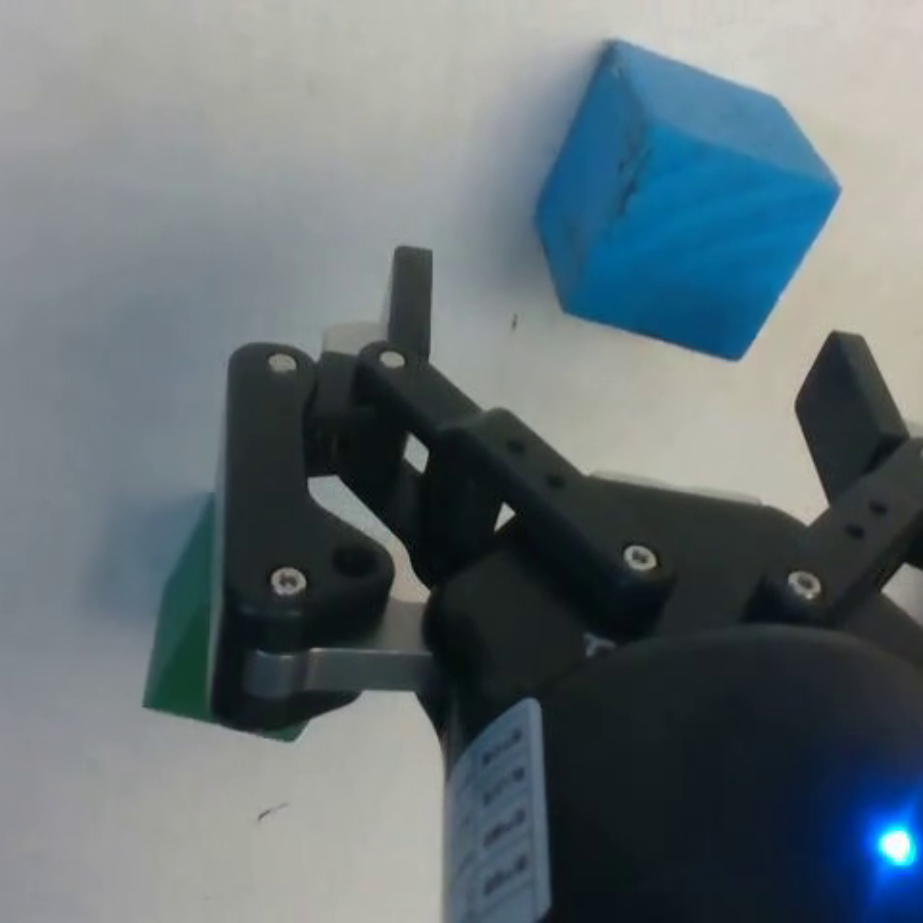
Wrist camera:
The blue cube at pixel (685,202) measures 67mm across.
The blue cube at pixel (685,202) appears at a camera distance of 259mm.
